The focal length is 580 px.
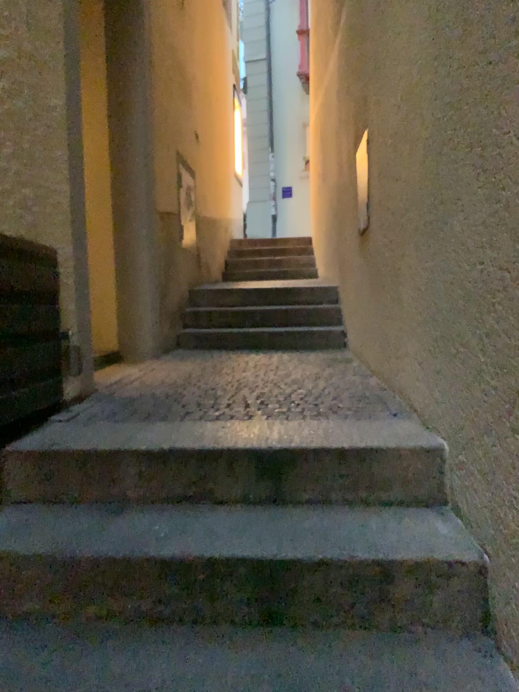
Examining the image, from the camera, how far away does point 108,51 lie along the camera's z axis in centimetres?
402

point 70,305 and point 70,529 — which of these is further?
point 70,305

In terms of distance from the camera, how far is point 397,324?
2381 millimetres

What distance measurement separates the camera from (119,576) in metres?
1.40

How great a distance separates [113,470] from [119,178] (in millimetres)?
2794

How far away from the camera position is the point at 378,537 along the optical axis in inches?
58.5

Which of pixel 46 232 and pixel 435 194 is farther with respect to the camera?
pixel 46 232

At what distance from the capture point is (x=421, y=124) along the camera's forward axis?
1867mm

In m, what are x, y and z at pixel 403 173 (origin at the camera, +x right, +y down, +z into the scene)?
(0.54, -0.62, 2.19)

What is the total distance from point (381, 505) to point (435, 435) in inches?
11.4

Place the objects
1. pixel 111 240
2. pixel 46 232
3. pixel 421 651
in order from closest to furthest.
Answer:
1. pixel 421 651
2. pixel 46 232
3. pixel 111 240

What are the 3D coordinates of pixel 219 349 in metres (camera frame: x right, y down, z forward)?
(-0.31, 0.08, 4.52)

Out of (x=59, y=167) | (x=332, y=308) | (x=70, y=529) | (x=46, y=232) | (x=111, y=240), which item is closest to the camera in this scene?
(x=70, y=529)

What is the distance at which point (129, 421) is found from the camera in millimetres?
2076

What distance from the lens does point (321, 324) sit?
4.83 metres

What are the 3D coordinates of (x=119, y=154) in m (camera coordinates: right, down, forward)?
(-0.97, -1.28, 4.02)

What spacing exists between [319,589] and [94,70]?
3.78 metres

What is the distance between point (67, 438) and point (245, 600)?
0.85m

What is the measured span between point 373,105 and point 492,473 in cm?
213

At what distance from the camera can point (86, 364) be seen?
2410 mm

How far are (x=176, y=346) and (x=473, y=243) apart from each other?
3.39 m

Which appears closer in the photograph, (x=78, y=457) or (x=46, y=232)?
(x=78, y=457)

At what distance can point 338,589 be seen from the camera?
1341 mm
